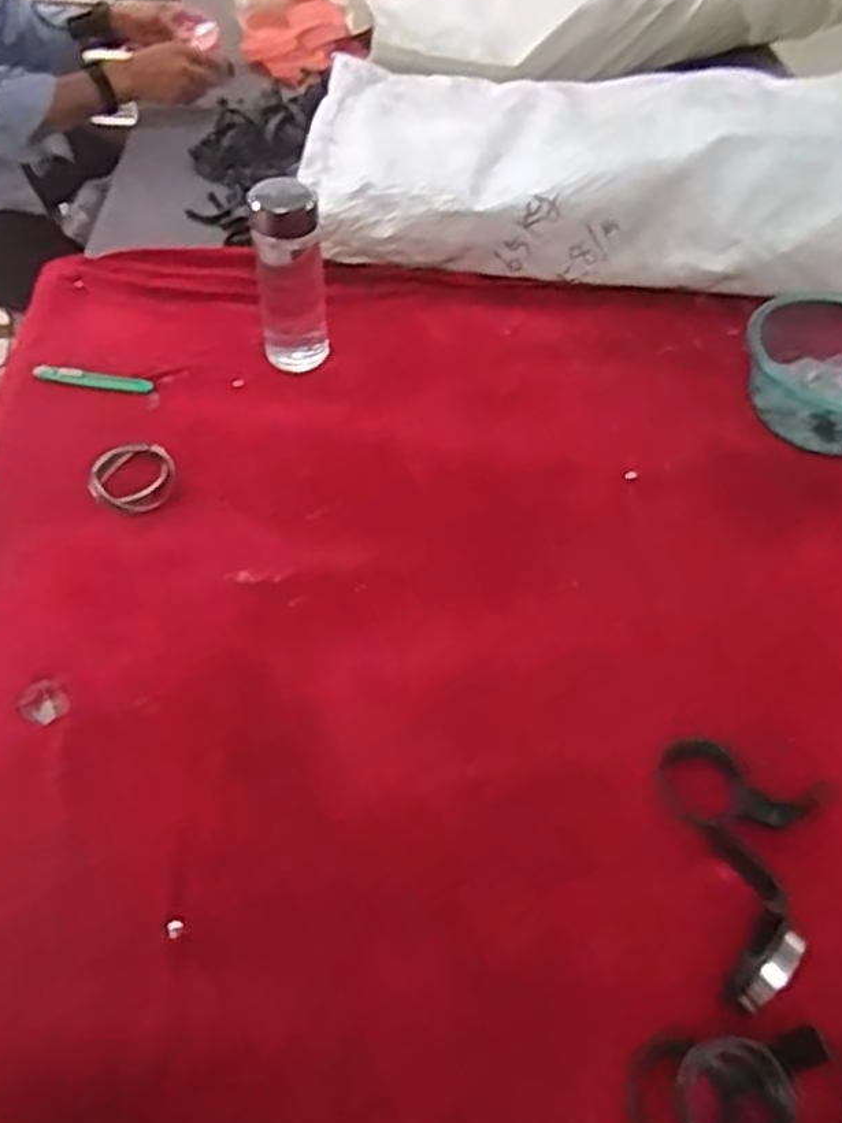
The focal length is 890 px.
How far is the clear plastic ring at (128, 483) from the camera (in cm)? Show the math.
Edge pixels: (87, 479), (176, 479)
Physical span across the line of sight ≈ 8.1 cm
Apparent span = 176 − 87 = 89 px
Distance from the camera = focal length × physical span / apparent span = 890 × 8.1 / 89 = 81.0 cm
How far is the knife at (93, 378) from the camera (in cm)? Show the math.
Edge pixels: (32, 372), (155, 388)
Physical span across the line of sight ≈ 12.6 cm
Apparent span = √((155 − 32)² + (388 − 372)²) = 124 px
Distance from the camera = focal length × physical span / apparent span = 890 × 12.6 / 124 = 90.4 cm
